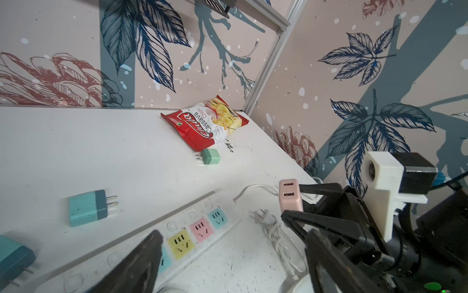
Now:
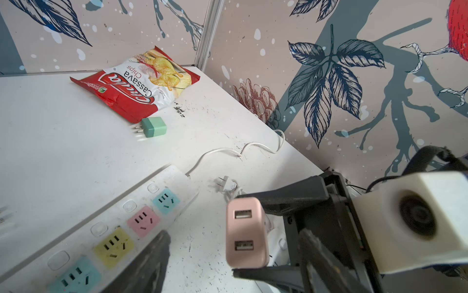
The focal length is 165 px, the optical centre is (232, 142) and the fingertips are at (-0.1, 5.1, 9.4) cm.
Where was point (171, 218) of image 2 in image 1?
[221, 233]
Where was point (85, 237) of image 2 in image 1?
[163, 229]
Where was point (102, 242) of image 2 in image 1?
[173, 237]
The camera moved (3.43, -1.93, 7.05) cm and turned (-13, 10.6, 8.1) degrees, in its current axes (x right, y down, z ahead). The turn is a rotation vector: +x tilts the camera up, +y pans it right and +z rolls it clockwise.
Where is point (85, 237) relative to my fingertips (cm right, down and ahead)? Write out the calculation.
Match in image 1: (163, 229)
Lens distortion: small
Corrected for the turn = (163, 229) rotated by (13, -10.6, -8.1) degrees = (144, 202)
Shift in x = 144 − 85 = 59 px
Pixels from centre = 144 − 232 = -88 px
Depth = (focal length × move right − pixels from centre × move ahead) ÷ shift = (165 × 3.43 − (-88) × 7.05) ÷ 59 = (565.95 − (-620.4)) ÷ 59 = 1186.35 ÷ 59 = 20.1 cm
Right of the camera ≈ -18.1 cm
Down from the camera ≈ 10.8 cm
Offset = (right, down, depth) − fingertips = (-18.1, 10.8, 20.1) − (-0.1, 5.1, 9.4) = (-18.0, 5.7, 10.7) cm
Would the fingertips close on that exact spot? no
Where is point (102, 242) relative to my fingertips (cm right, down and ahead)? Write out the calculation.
Match in image 1: (173, 237)
Lens distortion: small
Corrected for the turn = (173, 237) rotated by (13, -10.6, -8.1) degrees = (156, 206)
Shift in x = 156 − 102 = 54 px
Pixels from centre = 156 − 232 = -76 px
Depth = (focal length × move right − pixels from centre × move ahead) ÷ shift = (165 × 3.43 − (-76) × 7.05) ÷ 54 = (565.95 − (-535.8)) ÷ 54 = 1101.75 ÷ 54 = 20.4 cm
Right of the camera ≈ -16.3 cm
Down from the camera ≈ 11.6 cm
Offset = (right, down, depth) − fingertips = (-16.3, 11.6, 20.4) − (-0.1, 5.1, 9.4) = (-16.2, 6.5, 11.0) cm
Would the fingertips close on that exact spot? no
